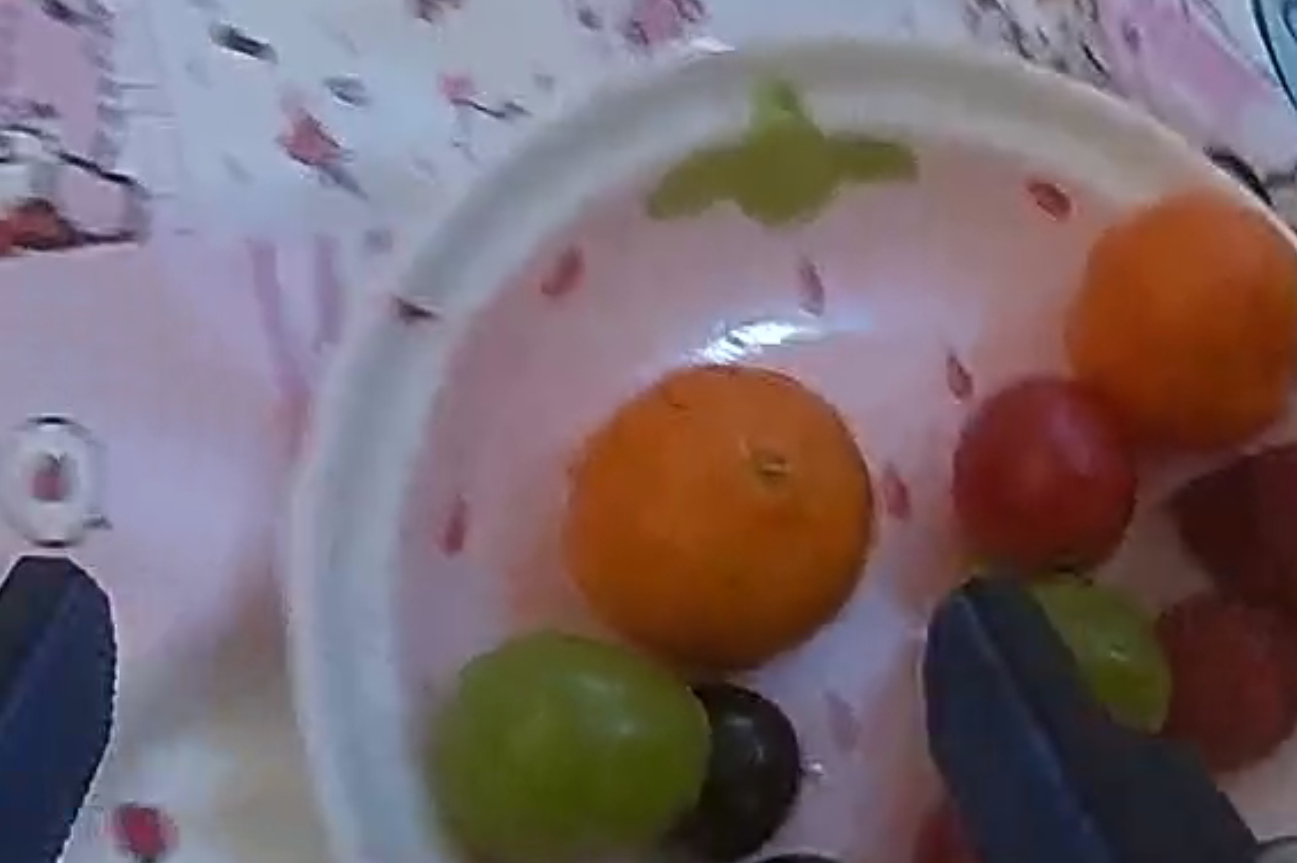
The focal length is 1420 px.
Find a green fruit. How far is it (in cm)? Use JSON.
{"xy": [563, 744], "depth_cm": 16.8}
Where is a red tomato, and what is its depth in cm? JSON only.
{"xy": [1047, 476], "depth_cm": 20.2}
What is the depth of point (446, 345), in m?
0.20
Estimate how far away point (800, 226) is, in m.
0.24
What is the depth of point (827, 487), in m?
0.18
